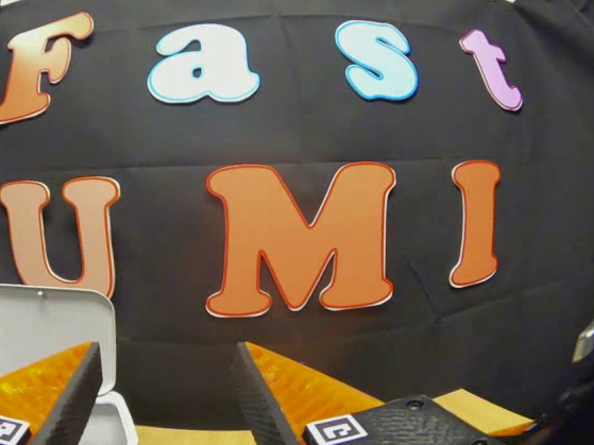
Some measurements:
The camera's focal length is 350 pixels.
Out of point x=314, y=348 and point x=45, y=337, which one is the farther away? Answer: point x=314, y=348
Tell me the distance from the camera to point x=228, y=135. Answer: 68.5 centimeters
Let me know the depth of point x=260, y=338. Answer: 70.1 centimeters
How far off is point x=252, y=329 from whoever took this picture? Answer: 69.5 centimeters
Has point x=218, y=416 got more than 180 centimeters of space between it and the camera? Answer yes or no. Answer: no
Report the depth value at point x=155, y=296. Answer: 66.2 centimeters
Point x=218, y=416 to point x=252, y=329, how far? Answer: 30.5 centimeters
